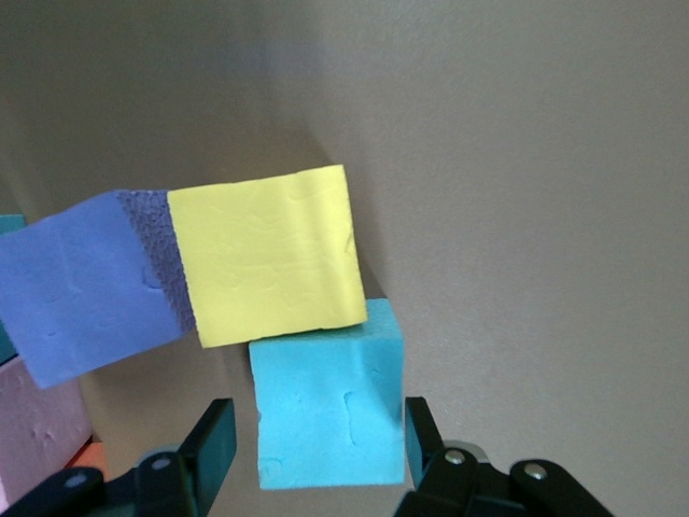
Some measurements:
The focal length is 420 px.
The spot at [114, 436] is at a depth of 9 inches.
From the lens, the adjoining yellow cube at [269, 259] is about 6 inches away.
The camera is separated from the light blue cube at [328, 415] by 6 inches.
